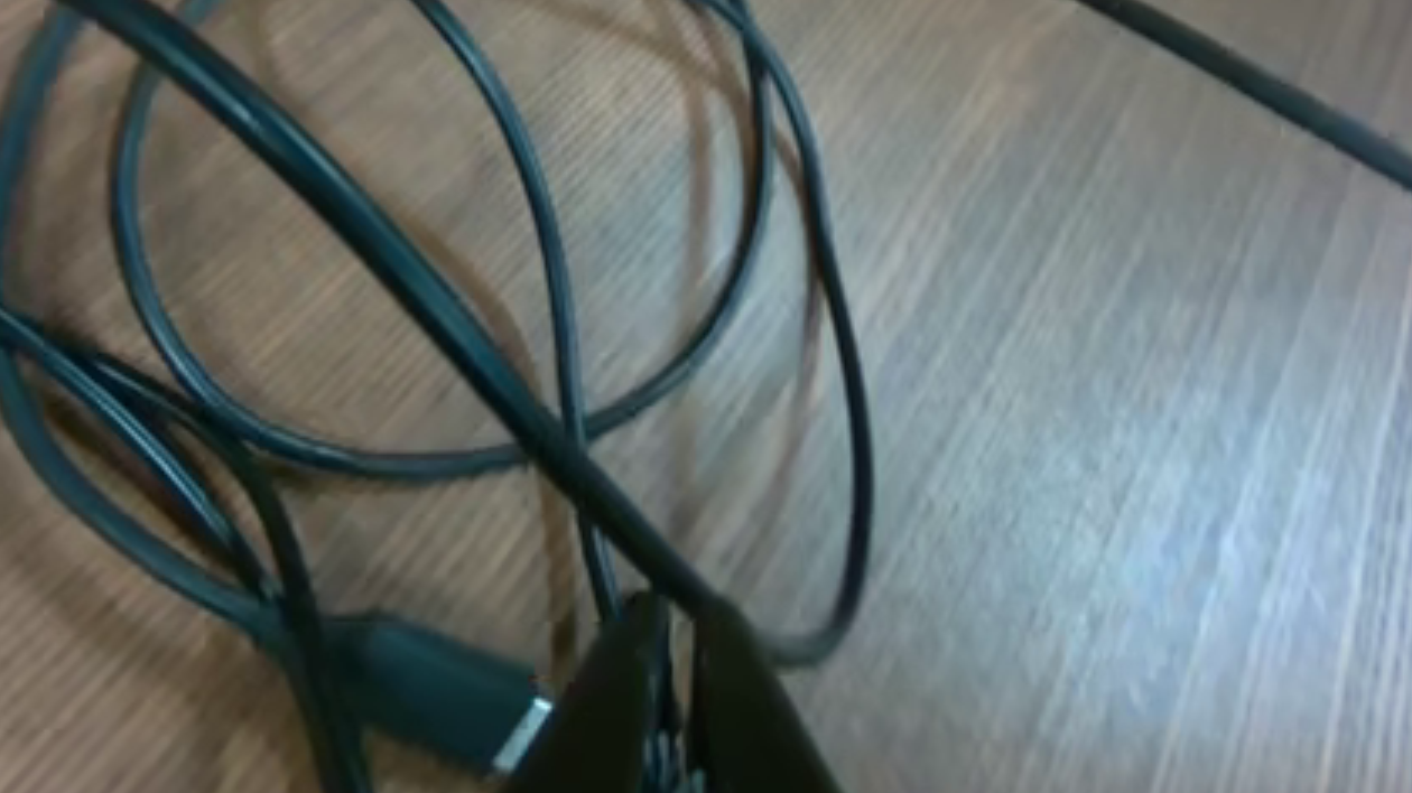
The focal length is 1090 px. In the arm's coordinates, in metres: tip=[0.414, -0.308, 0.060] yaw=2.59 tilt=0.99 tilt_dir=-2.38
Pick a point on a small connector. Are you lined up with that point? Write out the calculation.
Small connector: pixel (438, 693)
Going straight down, the gripper lands at: (516, 710)
Offset right in the image: about -0.010 m
Offset up in the image: about 0.002 m
Image right, in the arm's axes = (cos(yaw), sin(yaw)) = (cos(2.59), sin(2.59)) = (-0.852, 0.524)
Image up, in the arm's axes = (-sin(yaw), cos(yaw)) = (-0.524, -0.852)
Move = offset right * image right + offset up * image up = -0.010 * (-0.852, 0.524) + 0.002 * (-0.524, -0.852) = (0.007, -0.007) m
Target = tip + move = (0.414, -0.308) + (0.007, -0.007) = (0.421, -0.315) m
Length of the move = sqrt(0.007^2 + (-0.007)^2) = 0.010 m
Lined up (within 0.02 m)? 0.010 < 0.02, so yes
